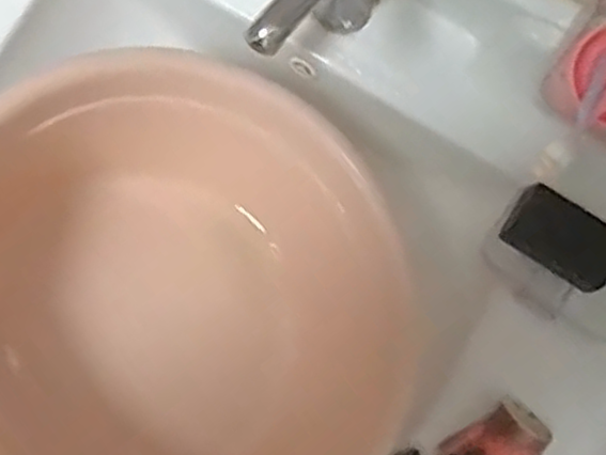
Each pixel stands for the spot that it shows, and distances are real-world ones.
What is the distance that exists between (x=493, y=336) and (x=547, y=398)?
6.4 centimetres

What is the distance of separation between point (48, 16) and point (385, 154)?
1.150 ft

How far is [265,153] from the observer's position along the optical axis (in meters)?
0.649

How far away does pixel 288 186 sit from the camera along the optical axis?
64.4cm

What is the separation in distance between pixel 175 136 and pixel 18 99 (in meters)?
0.175

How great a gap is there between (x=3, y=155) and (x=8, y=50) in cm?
10.1

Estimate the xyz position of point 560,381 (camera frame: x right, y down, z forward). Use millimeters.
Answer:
(211, 126, 652)

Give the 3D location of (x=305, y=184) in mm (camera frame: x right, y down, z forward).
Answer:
(1, -37, 639)

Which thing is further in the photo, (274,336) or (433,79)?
(433,79)

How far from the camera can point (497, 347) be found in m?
0.666

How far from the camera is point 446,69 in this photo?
700 mm

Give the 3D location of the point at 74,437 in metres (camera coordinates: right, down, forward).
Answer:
(-0.185, 0.168, 0.612)

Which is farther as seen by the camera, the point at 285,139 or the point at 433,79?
the point at 433,79

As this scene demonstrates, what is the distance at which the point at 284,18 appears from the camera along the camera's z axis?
55.3 centimetres

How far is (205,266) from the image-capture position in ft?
2.143

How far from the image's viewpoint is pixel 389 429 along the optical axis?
0.538 meters

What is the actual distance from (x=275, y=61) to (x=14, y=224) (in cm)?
28.3

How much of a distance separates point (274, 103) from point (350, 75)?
116 millimetres

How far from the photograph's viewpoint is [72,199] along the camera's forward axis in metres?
0.675

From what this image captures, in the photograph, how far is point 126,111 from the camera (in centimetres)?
66.8

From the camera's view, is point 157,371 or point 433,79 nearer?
point 157,371
